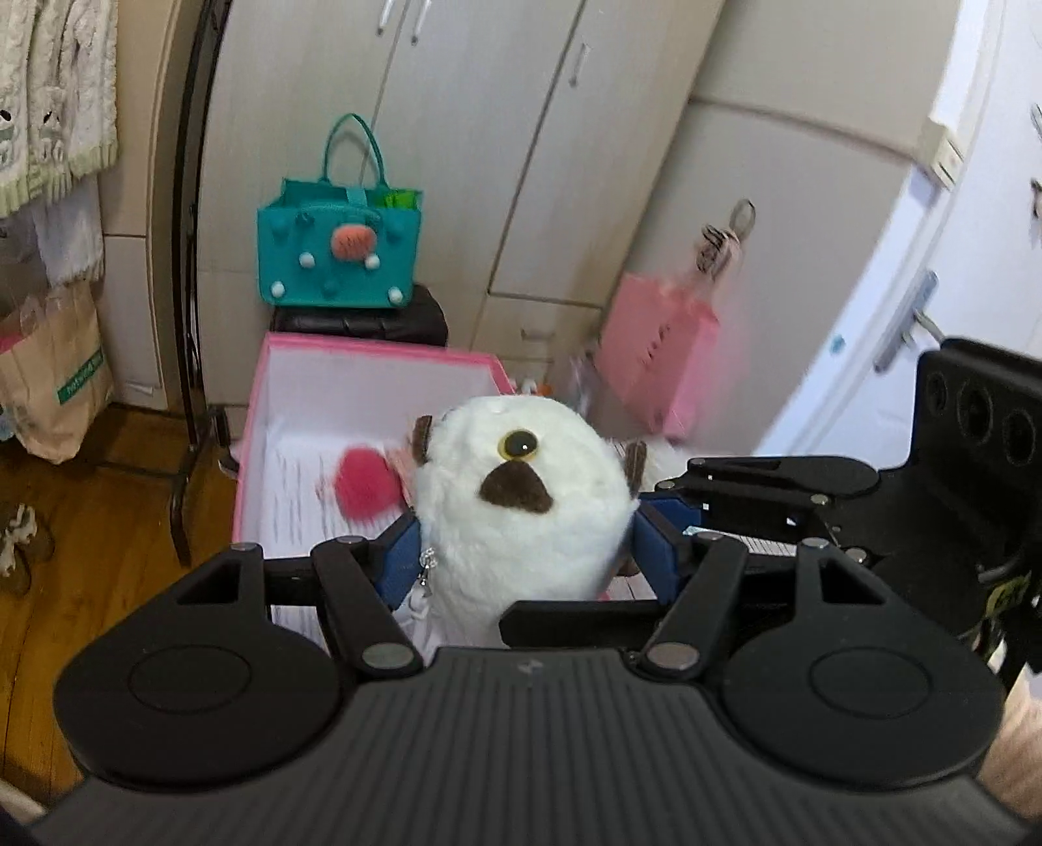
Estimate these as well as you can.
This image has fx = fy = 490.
**Measure the width of the white plush toy from the image.**
roughly 57mm

**Given the red-pink pompom @ <366, 486> and the white plush toy, return the one farther from the camera.**
the red-pink pompom

**Can you measure the red-pink pompom @ <366, 486> to the white plush toy @ <526, 504>?**
roughly 272mm

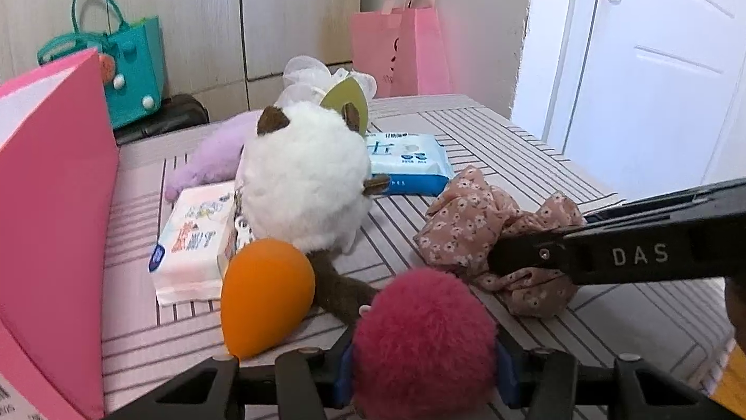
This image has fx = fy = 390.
**Measure the width of the fluffy red pompom from the image.**
roughly 48mm

**Given the teal felt bag and the black suitcase, return the one farther from the camera.**
the black suitcase

**Can you measure the fluffy red pompom @ <424, 353> to the teal felt bag @ <135, 78>?**
roughly 840mm

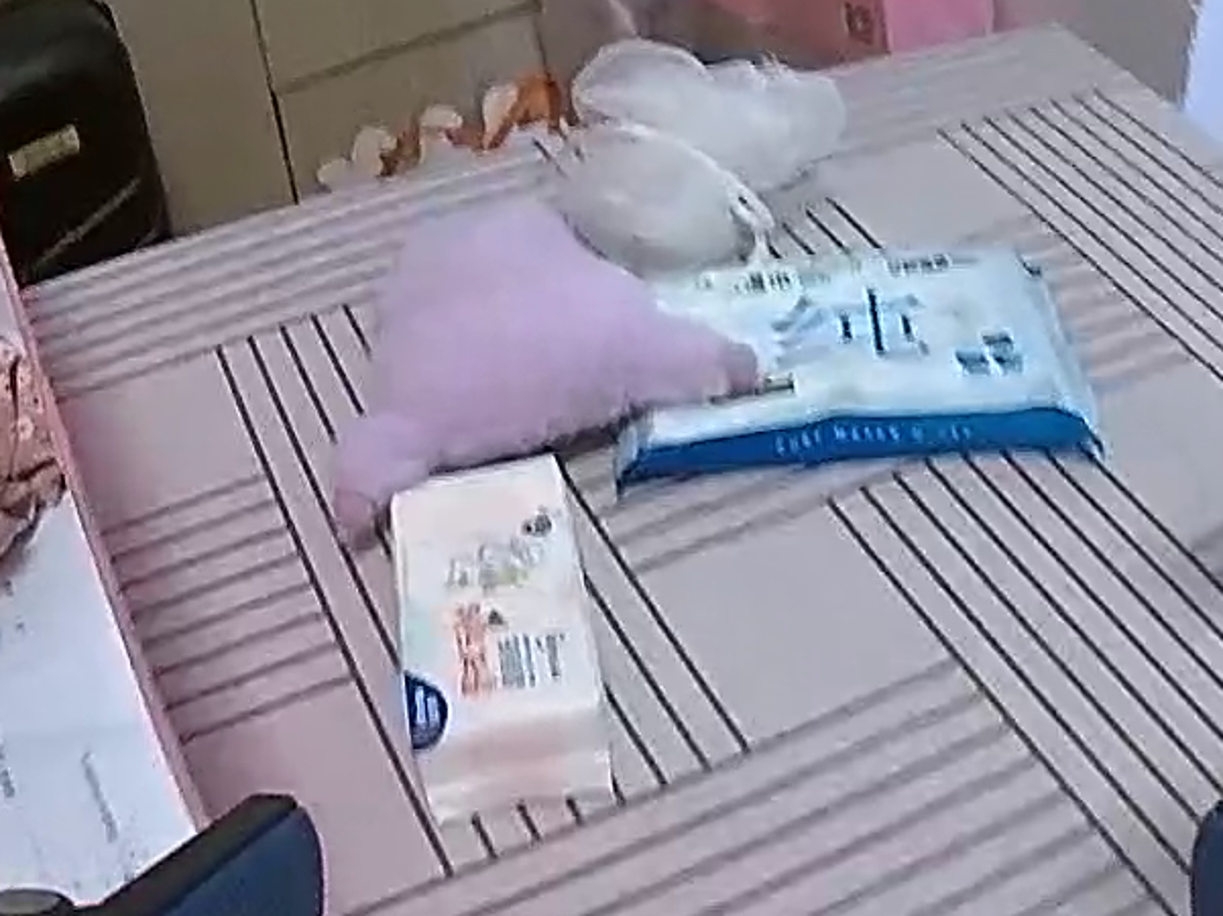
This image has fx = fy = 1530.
**Measure the width of the white tissue pack @ <491, 577> from the image.**
roughly 43mm

**Can you measure the white tissue pack @ <491, 577> to the purple plush @ <513, 338>?**
roughly 70mm

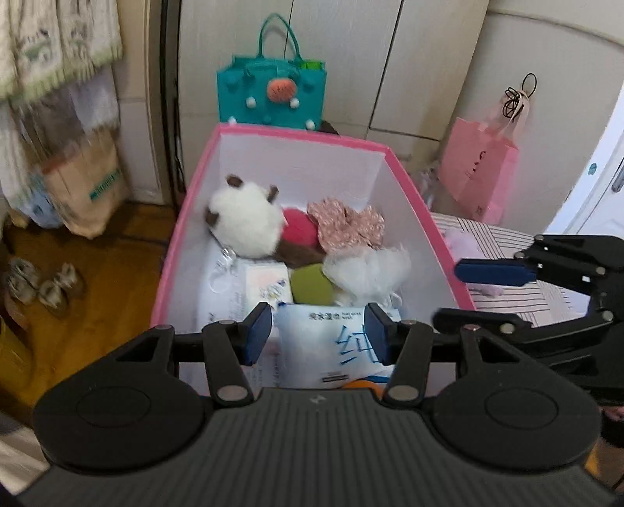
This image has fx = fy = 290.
**Measure the width of the white plush @ <250, 224> from the image.**
roughly 73mm

**Can you measure the white plush @ <250, 224> to the teal bag @ <278, 92>?**
roughly 562mm

